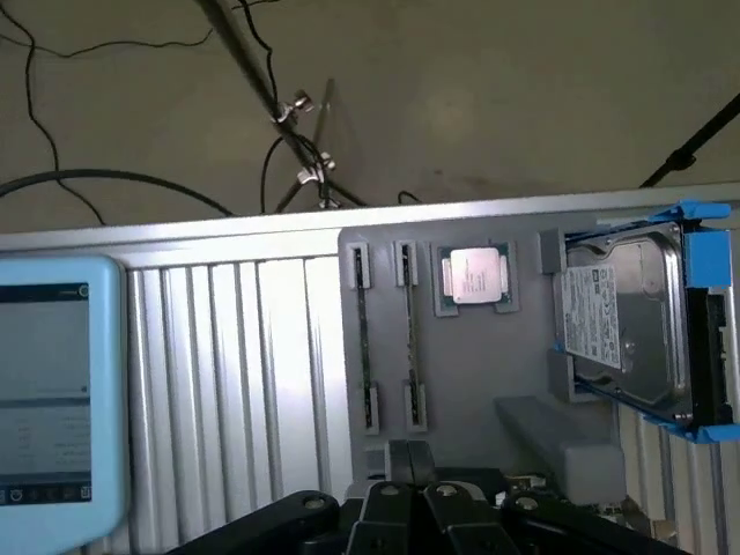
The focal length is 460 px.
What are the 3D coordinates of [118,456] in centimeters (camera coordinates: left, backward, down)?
(18.9, -33.9, 13.1)

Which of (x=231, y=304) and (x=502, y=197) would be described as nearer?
(x=231, y=304)

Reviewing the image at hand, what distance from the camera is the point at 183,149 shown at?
4.056 ft

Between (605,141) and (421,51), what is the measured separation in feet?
1.83

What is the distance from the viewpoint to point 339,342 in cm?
37.2

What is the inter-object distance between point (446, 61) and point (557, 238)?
107.9cm

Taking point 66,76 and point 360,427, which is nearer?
point 360,427

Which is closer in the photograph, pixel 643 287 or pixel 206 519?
pixel 643 287

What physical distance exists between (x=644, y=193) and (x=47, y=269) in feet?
1.55

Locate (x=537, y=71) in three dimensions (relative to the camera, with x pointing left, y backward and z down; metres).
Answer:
(-0.460, -1.236, -0.580)

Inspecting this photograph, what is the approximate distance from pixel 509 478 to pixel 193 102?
1261 mm

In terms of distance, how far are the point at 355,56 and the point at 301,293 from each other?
107.0 cm

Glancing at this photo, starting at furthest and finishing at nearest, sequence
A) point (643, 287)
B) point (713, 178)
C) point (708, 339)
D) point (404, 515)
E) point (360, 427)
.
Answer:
point (713, 178) → point (360, 427) → point (643, 287) → point (708, 339) → point (404, 515)

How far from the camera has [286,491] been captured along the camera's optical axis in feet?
1.22

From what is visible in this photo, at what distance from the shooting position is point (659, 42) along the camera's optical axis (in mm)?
1235

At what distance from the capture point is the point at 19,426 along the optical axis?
0.34 metres

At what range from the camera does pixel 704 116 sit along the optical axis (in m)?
1.23

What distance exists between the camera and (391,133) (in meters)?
1.23

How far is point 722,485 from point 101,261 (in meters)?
0.52

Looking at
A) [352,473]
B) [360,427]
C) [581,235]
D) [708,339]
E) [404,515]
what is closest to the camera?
[404,515]

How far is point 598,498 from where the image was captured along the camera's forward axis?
22.2cm

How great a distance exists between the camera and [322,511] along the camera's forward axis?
0.322 ft

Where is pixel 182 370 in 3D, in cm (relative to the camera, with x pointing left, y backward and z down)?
(15.4, -37.2, 7.2)
